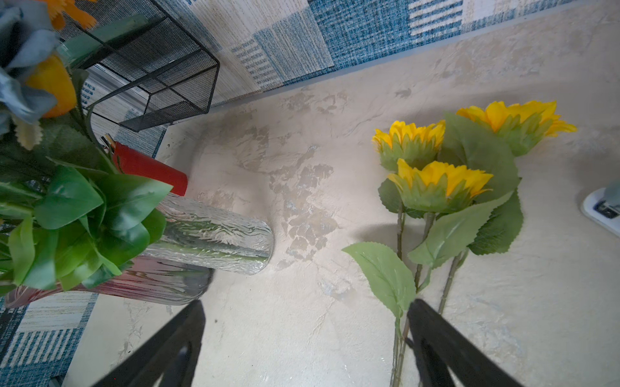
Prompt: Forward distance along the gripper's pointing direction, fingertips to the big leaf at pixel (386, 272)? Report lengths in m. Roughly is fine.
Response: About 0.11 meters.

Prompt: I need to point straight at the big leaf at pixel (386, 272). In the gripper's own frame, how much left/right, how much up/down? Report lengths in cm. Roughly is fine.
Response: Right by 9 centimeters and down by 9 centimeters.

